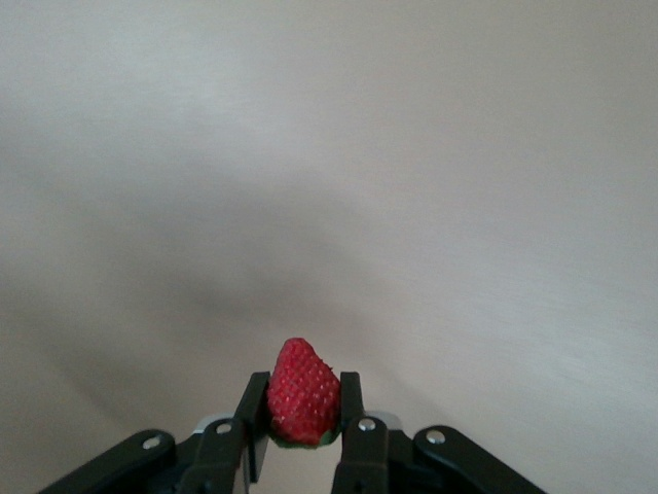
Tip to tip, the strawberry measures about 3.8 cm.
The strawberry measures 2.6 cm across.
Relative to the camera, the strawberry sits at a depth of 13.2 cm.
